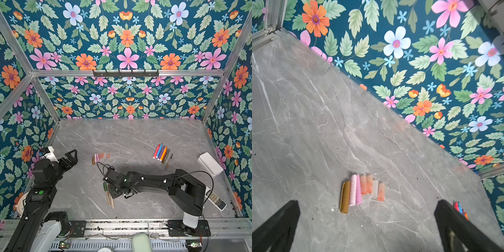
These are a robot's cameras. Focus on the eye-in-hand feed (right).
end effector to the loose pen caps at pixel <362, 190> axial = 16.4cm
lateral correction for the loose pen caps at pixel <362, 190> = left
